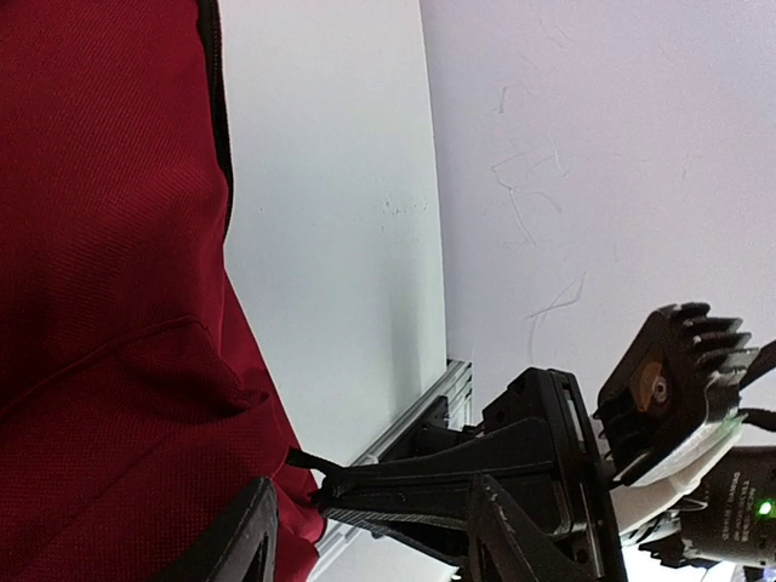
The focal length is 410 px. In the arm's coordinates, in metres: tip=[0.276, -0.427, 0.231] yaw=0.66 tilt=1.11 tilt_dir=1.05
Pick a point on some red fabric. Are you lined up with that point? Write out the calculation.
Red fabric: pixel (109, 342)
Where the gripper would land if lowered vertically: (62, 352)
Gap right in the picture ≈ -0.026 m (measured in the arm's xy plane; from this camera angle, the point appears right of the landing spot)
Gap up in the picture ≈ 0.034 m
Picture right, in the arm's axes = (cos(yaw), sin(yaw)) = (cos(0.66), sin(0.66)) = (0.790, 0.613)
Picture up, in the arm's axes = (-sin(yaw), cos(yaw)) = (-0.613, 0.790)
Move = gap right × picture right + gap up × picture up = -0.026 × (0.790, 0.613) + 0.034 × (-0.613, 0.790) = (-0.041, 0.011) m
Target = tip + move = (0.276, -0.427) + (-0.041, 0.011) = (0.235, -0.416) m
Length of the move = √((-0.041)² + 0.011²) = 0.042 m
Lined up (within 0.02 m)? 0.042 ≥ 0.02, so no
